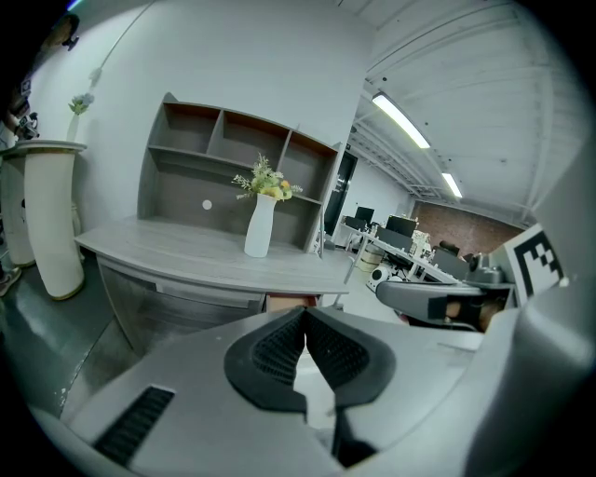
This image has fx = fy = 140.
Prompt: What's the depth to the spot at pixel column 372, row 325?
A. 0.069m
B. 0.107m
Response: A

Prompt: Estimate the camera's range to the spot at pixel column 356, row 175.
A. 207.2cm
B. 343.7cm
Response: B

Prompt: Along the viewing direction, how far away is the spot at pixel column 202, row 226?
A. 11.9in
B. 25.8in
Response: B

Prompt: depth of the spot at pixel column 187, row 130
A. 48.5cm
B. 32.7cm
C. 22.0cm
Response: A

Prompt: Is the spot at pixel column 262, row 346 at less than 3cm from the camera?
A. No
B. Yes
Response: A

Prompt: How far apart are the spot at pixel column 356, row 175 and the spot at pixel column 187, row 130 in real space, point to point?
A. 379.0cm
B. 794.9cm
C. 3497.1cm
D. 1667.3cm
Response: A

